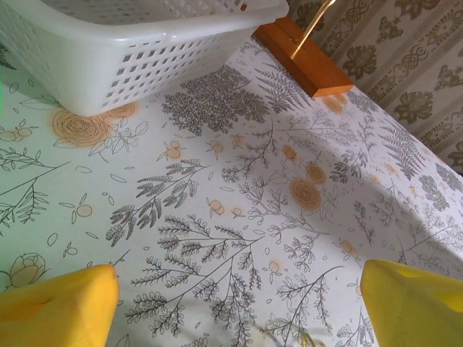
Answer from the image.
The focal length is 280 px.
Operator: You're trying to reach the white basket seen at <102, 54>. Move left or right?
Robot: The answer is left.
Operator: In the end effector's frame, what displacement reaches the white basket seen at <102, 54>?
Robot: The gripper should go 77 millimetres to the left, 64 millimetres up and 103 millimetres forward.
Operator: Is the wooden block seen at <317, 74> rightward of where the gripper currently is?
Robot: Yes.
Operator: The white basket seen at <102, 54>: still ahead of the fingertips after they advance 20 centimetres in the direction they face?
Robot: No.
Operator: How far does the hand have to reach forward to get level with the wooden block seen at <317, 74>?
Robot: About 404 millimetres along the axis.
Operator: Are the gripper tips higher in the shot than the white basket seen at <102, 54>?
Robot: No.
